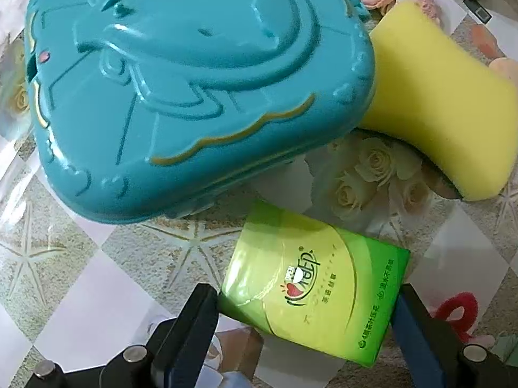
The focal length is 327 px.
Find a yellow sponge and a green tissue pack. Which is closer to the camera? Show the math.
Yellow sponge: pixel (449, 106), depth ≈ 13.5 cm
Green tissue pack: pixel (316, 287), depth ≈ 10.3 cm
Depths: 10.3 < 13.5
Closer to the camera: green tissue pack
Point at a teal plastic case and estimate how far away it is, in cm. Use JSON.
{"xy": [196, 53], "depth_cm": 5.3}
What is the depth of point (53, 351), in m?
0.111
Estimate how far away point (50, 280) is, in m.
0.115
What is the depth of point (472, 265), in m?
0.164
